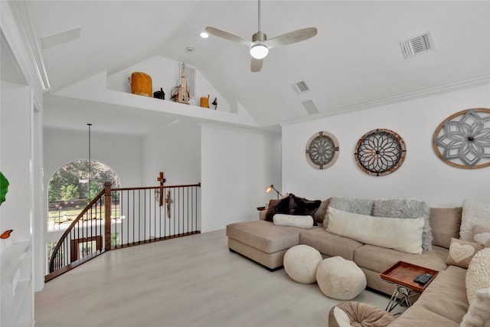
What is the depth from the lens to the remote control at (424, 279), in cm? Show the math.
Edges: (414, 278), (431, 278)
Actual span across the line of sight ≈ 14.3 cm
Apparent span = 431 - 414 = 17 px
Focal length ≈ 240 px
Distance = focal length * actual span / apparent span = 240 * 14.3 / 17 = 201.9 cm
